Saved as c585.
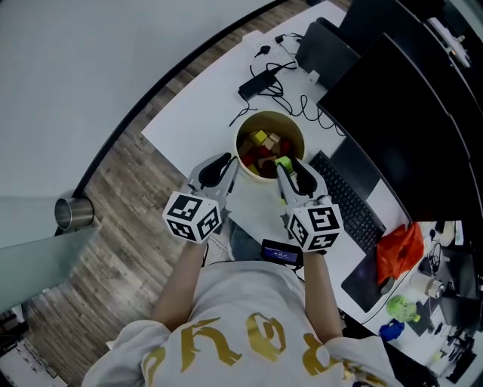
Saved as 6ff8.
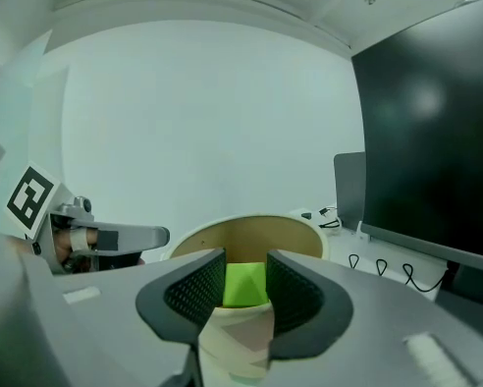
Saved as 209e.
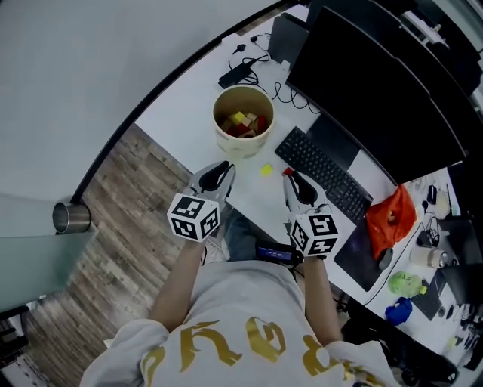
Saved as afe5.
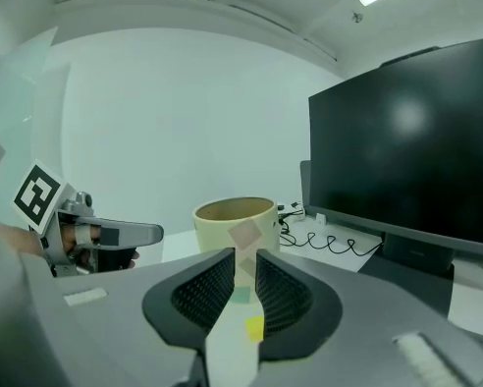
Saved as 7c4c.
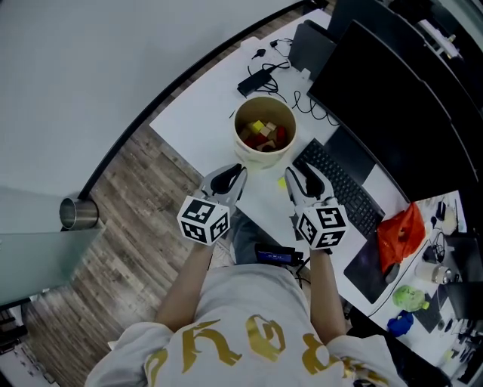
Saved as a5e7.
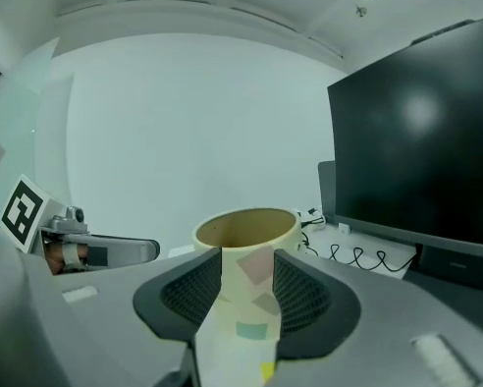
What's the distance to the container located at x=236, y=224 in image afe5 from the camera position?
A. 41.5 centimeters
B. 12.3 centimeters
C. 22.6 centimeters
C

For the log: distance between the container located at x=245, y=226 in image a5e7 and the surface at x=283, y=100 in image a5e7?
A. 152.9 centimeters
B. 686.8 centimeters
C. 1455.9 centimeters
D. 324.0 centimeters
A

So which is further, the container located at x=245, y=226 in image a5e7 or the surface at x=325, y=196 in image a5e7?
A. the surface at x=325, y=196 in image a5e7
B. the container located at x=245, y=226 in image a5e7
A

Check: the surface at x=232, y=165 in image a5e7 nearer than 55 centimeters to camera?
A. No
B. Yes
A

